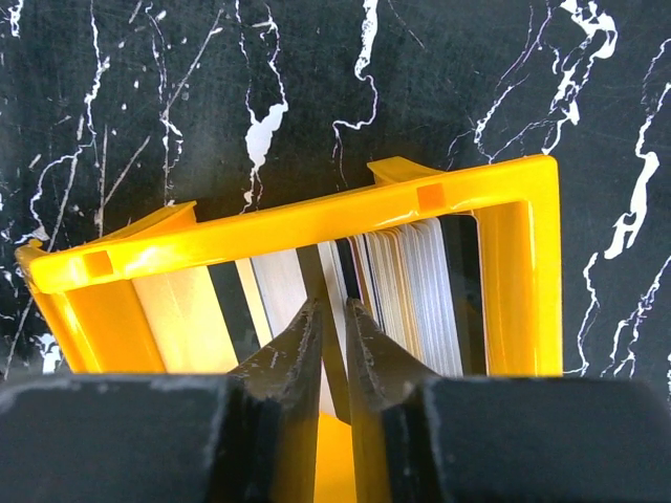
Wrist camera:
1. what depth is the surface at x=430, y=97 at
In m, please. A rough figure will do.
0.17 m
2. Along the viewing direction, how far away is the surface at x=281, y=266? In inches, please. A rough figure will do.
7 in
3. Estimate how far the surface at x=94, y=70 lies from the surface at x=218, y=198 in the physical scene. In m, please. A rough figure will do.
0.07 m
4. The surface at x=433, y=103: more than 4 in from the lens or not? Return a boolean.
true
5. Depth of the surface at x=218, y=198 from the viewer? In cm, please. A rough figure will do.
18 cm
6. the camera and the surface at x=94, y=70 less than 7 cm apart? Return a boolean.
false
